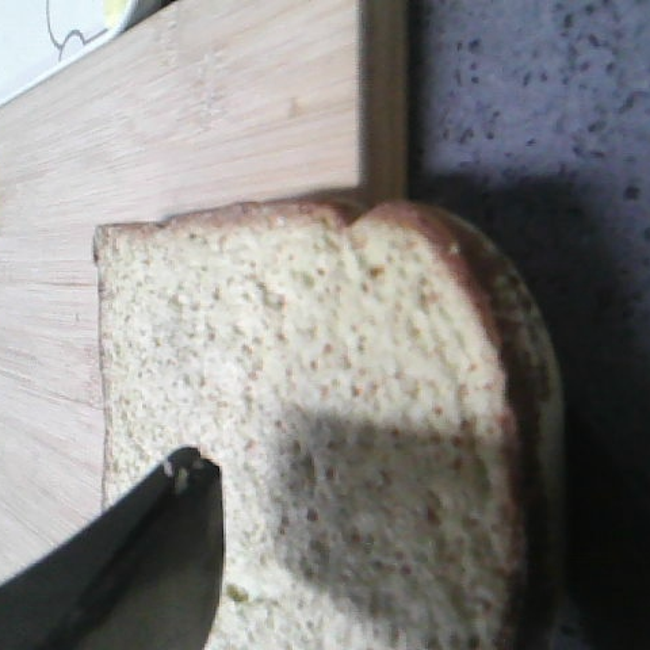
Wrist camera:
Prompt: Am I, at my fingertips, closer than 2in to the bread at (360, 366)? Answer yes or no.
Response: Yes

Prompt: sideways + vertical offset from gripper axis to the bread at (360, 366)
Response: 0.2in left, then 0.8in up

